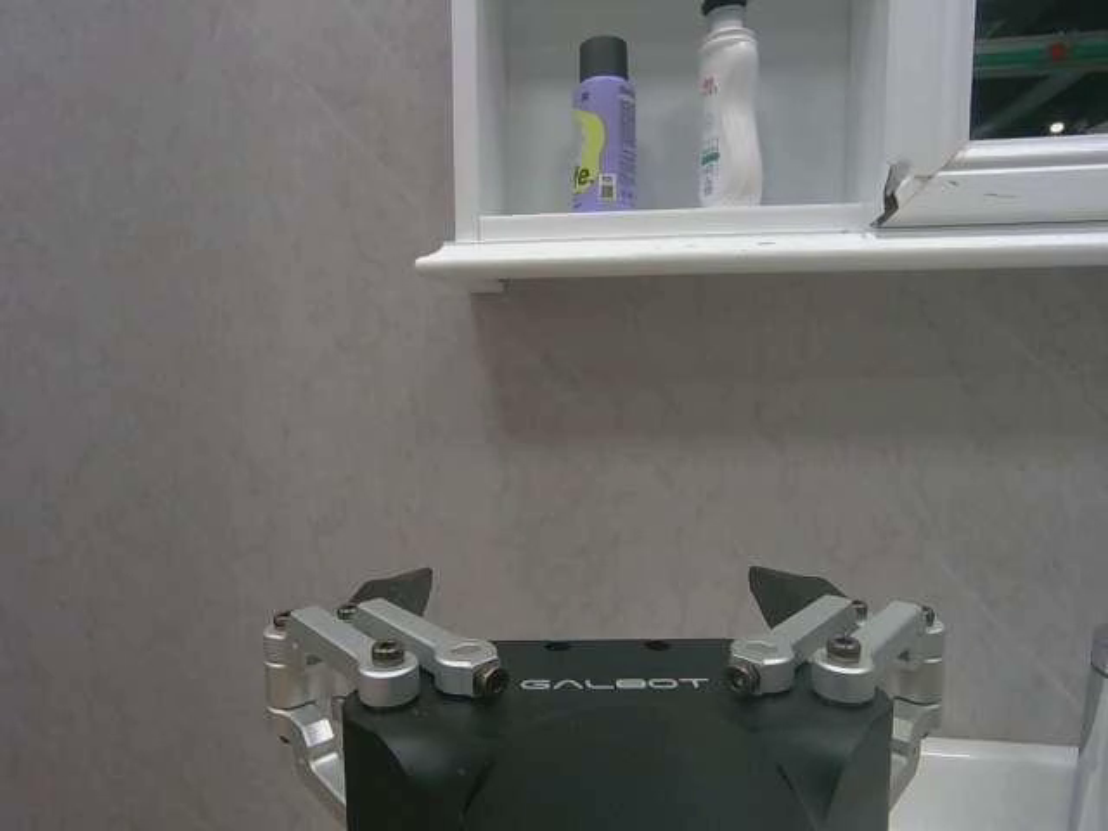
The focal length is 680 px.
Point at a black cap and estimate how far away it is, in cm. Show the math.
Position in the image: (601, 52)
Edge pixels: (580, 58), (627, 58)
Apparent size = 627 - 580 = 47 px
Real size ≈ 3.2 cm
Depth = focal length · real size / apparent size = 680 · 3.2 / 47 = 46.3 cm
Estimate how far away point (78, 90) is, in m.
0.612
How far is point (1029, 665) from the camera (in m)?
0.534
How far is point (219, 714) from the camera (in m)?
0.652
